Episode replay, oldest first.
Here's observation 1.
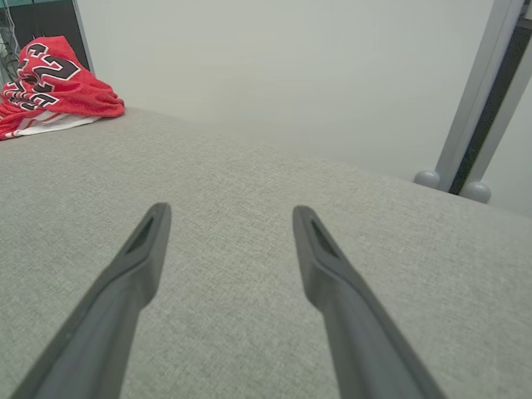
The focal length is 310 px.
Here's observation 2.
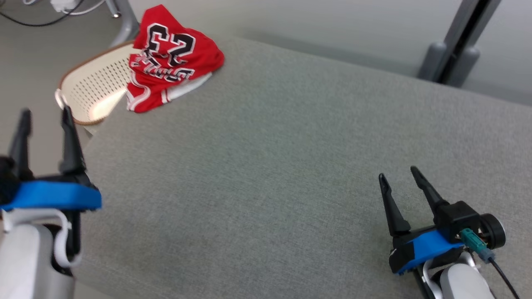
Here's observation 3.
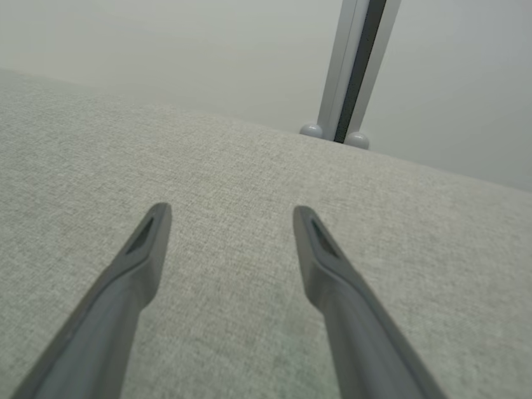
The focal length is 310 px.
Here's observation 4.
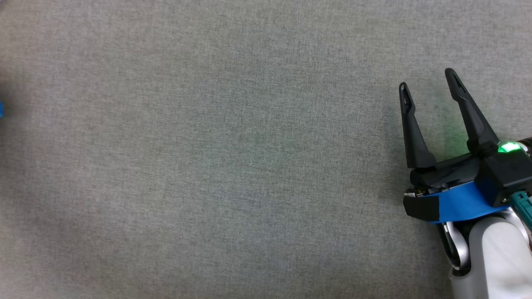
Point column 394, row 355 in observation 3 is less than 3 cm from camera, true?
no
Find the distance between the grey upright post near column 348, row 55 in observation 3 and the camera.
approximately 47.5 cm
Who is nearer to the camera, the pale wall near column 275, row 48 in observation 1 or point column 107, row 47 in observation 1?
the pale wall near column 275, row 48 in observation 1
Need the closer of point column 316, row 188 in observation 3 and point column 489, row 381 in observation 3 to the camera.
point column 489, row 381 in observation 3
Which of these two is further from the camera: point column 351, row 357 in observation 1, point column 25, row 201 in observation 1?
point column 25, row 201 in observation 1
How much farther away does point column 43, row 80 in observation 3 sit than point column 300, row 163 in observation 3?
approximately 9.4 cm
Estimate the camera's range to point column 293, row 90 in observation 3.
approximately 52.2 cm
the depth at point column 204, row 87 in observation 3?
approximately 57.1 cm
